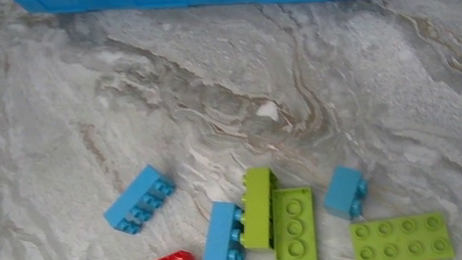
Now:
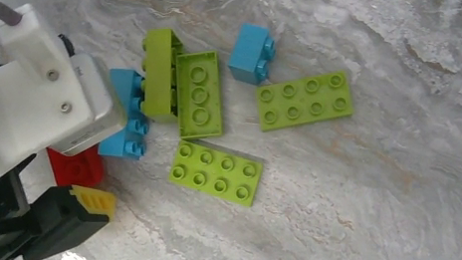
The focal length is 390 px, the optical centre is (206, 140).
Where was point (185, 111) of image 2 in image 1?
[281, 243]
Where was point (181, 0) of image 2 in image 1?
[276, 137]
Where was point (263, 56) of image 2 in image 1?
[357, 196]
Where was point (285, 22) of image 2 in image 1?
[376, 161]
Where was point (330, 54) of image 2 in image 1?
[424, 193]
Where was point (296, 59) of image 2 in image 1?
[389, 197]
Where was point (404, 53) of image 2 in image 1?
out of view
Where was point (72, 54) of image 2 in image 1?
moved
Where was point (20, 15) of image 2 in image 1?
moved
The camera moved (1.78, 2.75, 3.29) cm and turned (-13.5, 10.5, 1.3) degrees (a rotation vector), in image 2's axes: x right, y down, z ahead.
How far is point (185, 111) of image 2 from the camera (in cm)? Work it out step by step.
Match in image 1: (281, 243)
Lens distortion: small
Without the rotation = (281, 243) rotated by (13.5, -10.5, -1.3) degrees = (208, 147)
Disparity in y = 147 - 111 = 36 px
Pixels from centre = 147 - 140 = 7 px
Depth = (focal length * move down - pixels from centre * move ahead) / disparity = (390 * 2.75 - 7 * 3.29) / 36 = (1072.5 - 23.03) / 36 = 1049.47 / 36 = 29.2 cm
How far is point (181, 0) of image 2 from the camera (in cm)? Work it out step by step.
Match in image 1: (276, 137)
Lens distortion: small
Without the rotation = (276, 137) rotated by (13.5, -10.5, -1.3) degrees = (203, 43)
Disparity in y = 43 - 0 = 43 px
Pixels from centre = 43 - 140 = -97 px
Depth = (focal length * move down - pixels from centre * move ahead) / disparity = (390 * 2.75 - (-97) * 3.29) / 43 = (1072.5 - (-319.13)) / 43 = 1391.63 / 43 = 32.4 cm
